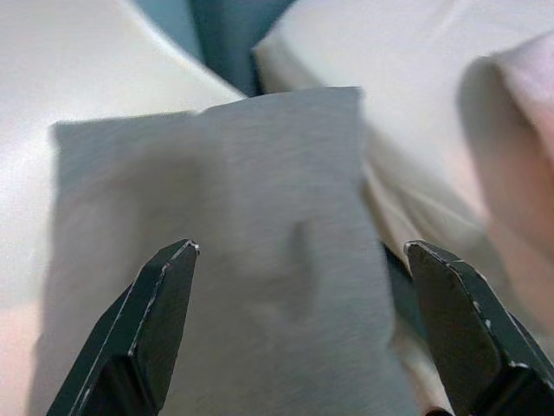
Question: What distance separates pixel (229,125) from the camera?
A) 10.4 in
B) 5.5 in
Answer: A

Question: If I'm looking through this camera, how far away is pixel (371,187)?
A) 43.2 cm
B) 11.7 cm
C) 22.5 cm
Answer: A

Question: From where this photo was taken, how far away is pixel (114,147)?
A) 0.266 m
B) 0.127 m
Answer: A

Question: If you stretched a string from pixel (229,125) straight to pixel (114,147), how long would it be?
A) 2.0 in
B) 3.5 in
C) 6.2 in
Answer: B

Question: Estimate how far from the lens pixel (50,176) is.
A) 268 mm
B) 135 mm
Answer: A

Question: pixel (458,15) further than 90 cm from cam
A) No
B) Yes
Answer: A

